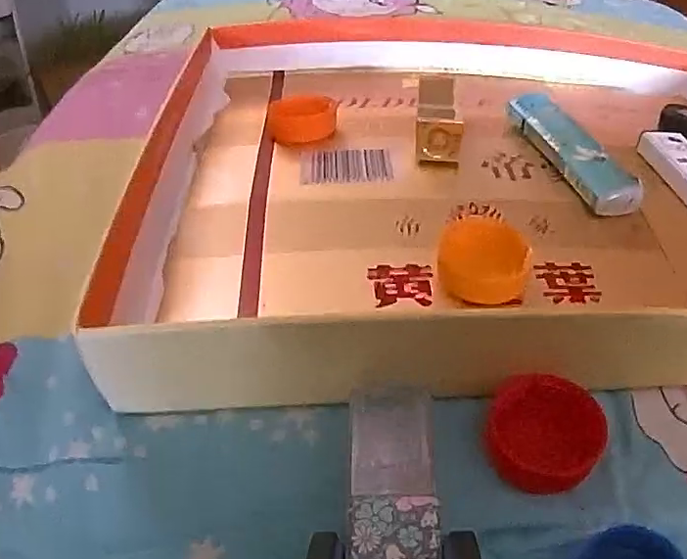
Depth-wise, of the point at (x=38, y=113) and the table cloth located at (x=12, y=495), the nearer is the table cloth located at (x=12, y=495).
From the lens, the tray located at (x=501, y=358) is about 14.5 centimetres away.
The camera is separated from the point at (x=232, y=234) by 20.9 centimetres.
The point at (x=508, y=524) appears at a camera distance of 12.8 centimetres.
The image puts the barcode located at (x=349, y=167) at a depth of 23.7 centimetres.
